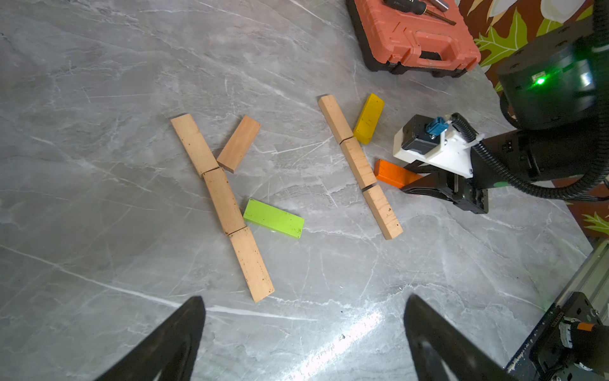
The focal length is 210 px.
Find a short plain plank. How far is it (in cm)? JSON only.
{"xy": [242, 238], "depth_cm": 24.6}
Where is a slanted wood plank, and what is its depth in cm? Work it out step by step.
Location: (235, 148)
Endpoints: (224, 168), (254, 119)
Size in the image = √((254 - 224)² + (168 - 119)²) = 57 px
Real size ≈ 7.7 cm
Distance = focal length · real size / size in the image = 210 · 7.7 / 57 = 28.4 cm
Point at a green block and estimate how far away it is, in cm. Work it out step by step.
Location: (261, 213)
Endpoints: (246, 208), (302, 229)
Size in the image = √((302 - 246)² + (229 - 208)²) = 60 px
Real size ≈ 7.4 cm
Distance = focal length · real size / size in the image = 210 · 7.4 / 60 = 25.9 cm
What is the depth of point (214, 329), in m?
0.23
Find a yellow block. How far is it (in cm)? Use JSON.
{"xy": [375, 103], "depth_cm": 37.8}
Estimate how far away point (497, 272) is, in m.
0.37
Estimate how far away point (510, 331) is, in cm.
34.3
